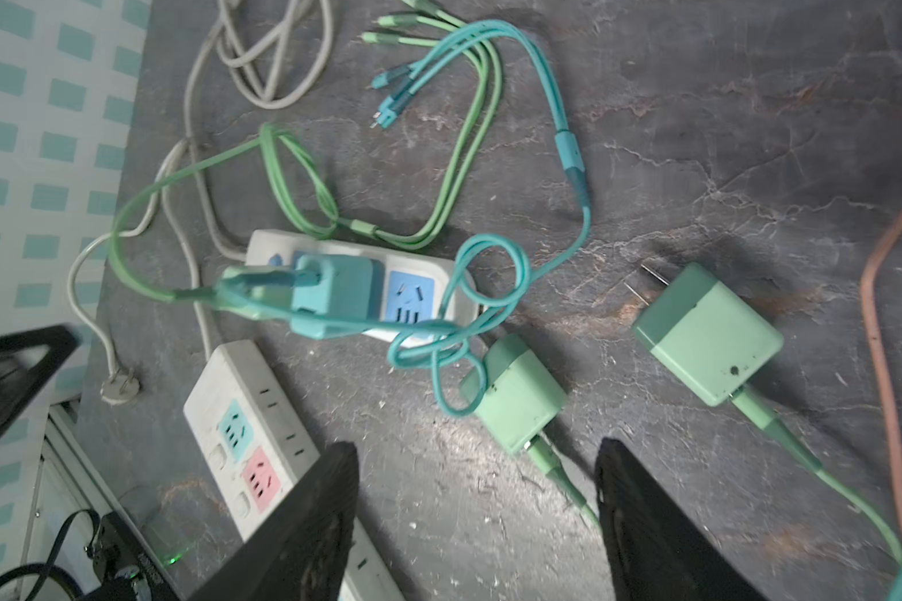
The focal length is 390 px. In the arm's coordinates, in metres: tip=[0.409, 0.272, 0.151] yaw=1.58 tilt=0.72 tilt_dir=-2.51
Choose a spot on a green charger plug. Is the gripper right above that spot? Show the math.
Green charger plug: at (523, 398)
Where the gripper would land: (582, 368)
Offset right in the picture ≈ -0.025 m
Offset up in the picture ≈ -0.012 m
Picture right, in the arm's axes = (cos(yaw), sin(yaw)) = (cos(1.58), sin(1.58)) = (-0.009, 1.000)
Picture up, in the arm's axes = (-sin(yaw), cos(yaw)) = (-1.000, -0.009)
Move = offset right * picture right + offset up * picture up = -0.025 * (-0.009, 1.000) + (-0.012) * (-1.000, -0.009) = (0.012, -0.025) m
New position = tip + move = (0.409, 0.272) + (0.012, -0.025) = (0.421, 0.247) m
Length of the move = sqrt(0.012^2 + (-0.025)^2) = 0.028 m
Lined up (within 0.02 m)? 0.028 >= 0.02, so no
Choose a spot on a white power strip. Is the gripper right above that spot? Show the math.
White power strip: at (259, 448)
Where the gripper would land: (582, 368)
Offset right in the picture ≈ -0.234 m
Offset up in the picture ≈ -0.068 m
Picture right, in the arm's axes = (cos(yaw), sin(yaw)) = (cos(1.58), sin(1.58)) = (-0.009, 1.000)
Picture up, in the arm's axes = (-sin(yaw), cos(yaw)) = (-1.000, -0.009)
Move = offset right * picture right + offset up * picture up = -0.234 * (-0.009, 1.000) + (-0.068) * (-1.000, -0.009) = (0.070, -0.233) m
New position = tip + move = (0.409, 0.272) + (0.070, -0.233) = (0.479, 0.039) m
Length of the move = sqrt(0.070^2 + (-0.233)^2) = 0.243 m
Lined up (within 0.02 m)? 0.243 >= 0.02, so no
